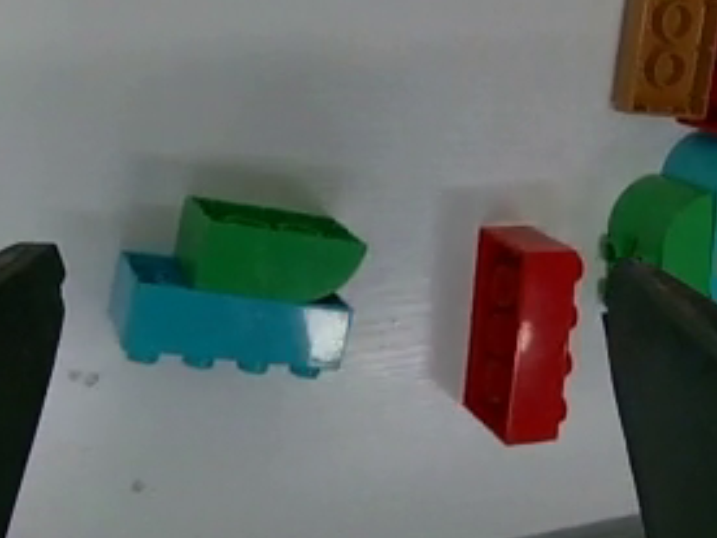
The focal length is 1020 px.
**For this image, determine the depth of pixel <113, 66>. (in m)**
0.283 meters

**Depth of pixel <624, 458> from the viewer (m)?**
0.389 meters

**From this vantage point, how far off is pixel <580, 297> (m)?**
0.361 meters

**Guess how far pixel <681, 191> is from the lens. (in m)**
0.336 meters

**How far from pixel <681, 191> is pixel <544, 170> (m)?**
0.046 meters

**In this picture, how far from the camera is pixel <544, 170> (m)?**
0.340 meters

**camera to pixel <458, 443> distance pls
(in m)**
0.360 meters

